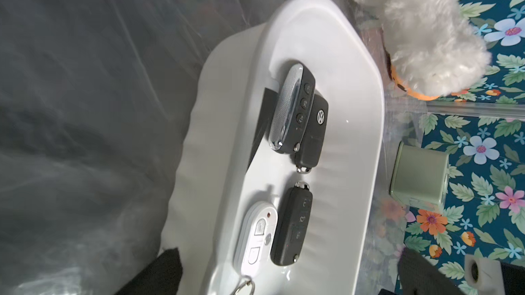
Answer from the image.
- the car key at x=295, y=208 forward distance from tips along the approach axis (millimetres): 81
- the white remote at x=261, y=218 axial distance ahead of gripper (millimetres): 63
- the white remote at x=261, y=218 sideways distance from gripper (millimetres; positive means right): -25
